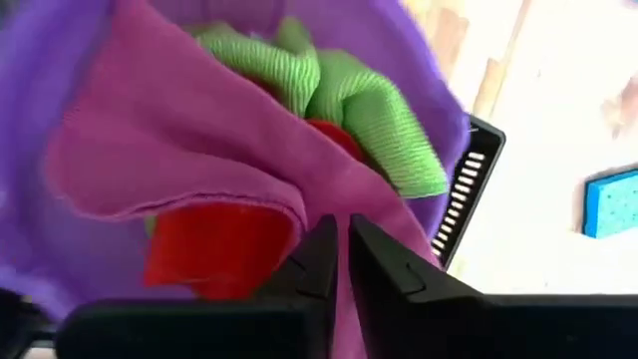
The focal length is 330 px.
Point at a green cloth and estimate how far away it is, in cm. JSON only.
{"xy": [331, 90], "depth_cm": 13.3}
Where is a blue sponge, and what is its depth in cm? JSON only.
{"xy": [610, 190], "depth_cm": 33.6}
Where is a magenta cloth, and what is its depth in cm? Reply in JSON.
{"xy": [173, 138], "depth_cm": 13.1}
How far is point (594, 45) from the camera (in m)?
0.310
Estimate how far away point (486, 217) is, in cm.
32.3
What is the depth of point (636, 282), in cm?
40.4
